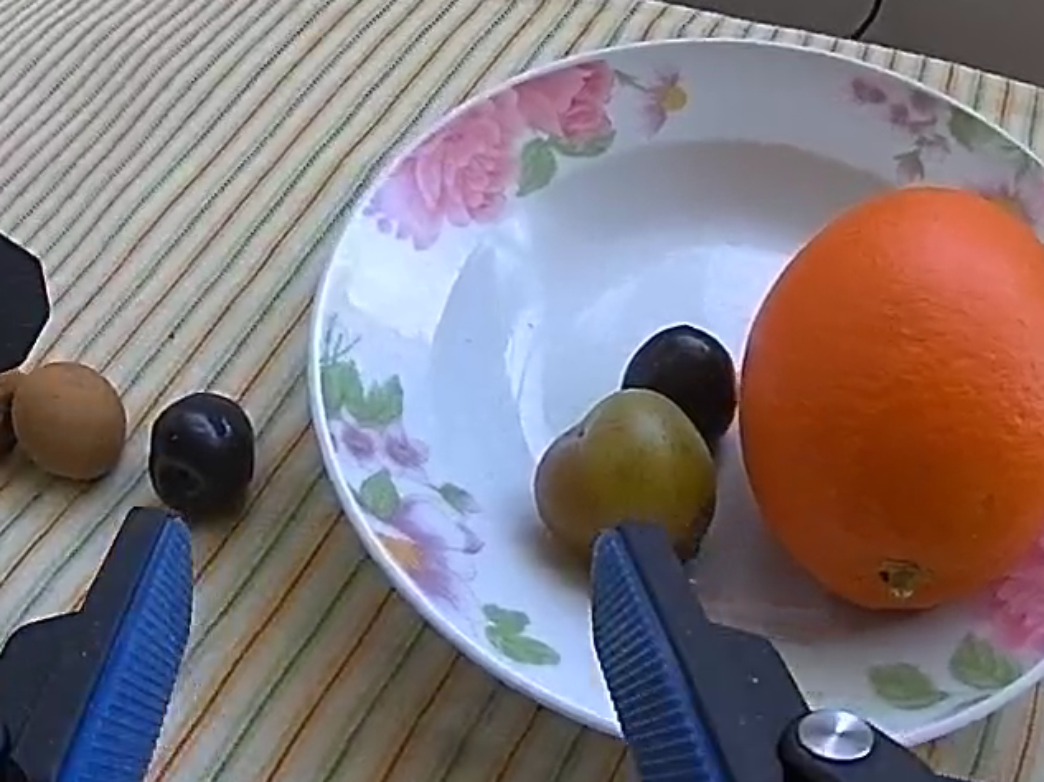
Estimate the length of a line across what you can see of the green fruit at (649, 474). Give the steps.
Actual size: about 3.3 cm
Edge pixels: (534, 476), (716, 473)
Size in pixels = sqrt((716 - 534)^2 + (476 - 473)^2) = 182 px
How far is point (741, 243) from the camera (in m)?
0.232
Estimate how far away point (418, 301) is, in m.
0.214
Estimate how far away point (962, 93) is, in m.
0.265
